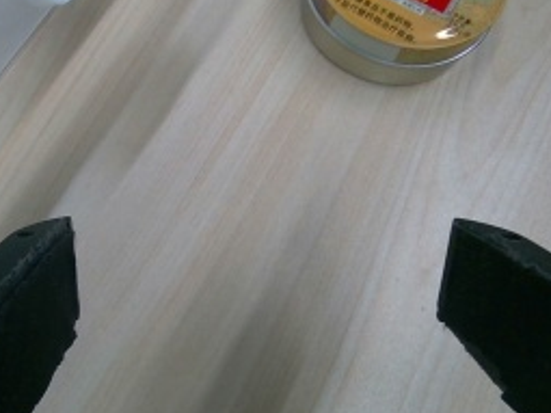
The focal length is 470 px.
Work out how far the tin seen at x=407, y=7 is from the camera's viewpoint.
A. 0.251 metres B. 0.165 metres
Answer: B
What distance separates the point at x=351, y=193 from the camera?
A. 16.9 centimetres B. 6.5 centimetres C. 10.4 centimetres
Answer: A
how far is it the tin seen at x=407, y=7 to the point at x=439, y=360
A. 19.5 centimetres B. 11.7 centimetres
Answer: B
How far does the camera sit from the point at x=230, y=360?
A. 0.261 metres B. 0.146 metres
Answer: B
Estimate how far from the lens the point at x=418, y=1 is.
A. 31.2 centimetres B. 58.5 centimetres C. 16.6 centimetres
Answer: C
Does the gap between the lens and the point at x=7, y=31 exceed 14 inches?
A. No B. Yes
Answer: A
